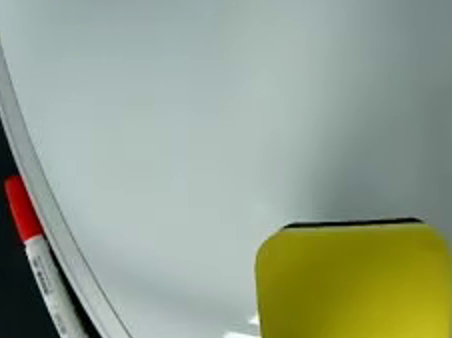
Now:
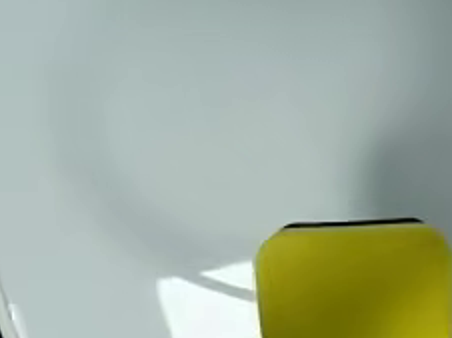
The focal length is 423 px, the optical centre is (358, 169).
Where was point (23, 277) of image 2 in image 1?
[124, 250]
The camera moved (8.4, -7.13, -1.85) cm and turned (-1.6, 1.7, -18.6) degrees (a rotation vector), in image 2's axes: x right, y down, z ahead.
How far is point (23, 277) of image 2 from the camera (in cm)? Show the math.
Match in image 1: (124, 250)
Lens distortion: too large to triangulate
Depth ≈ 19.4 cm
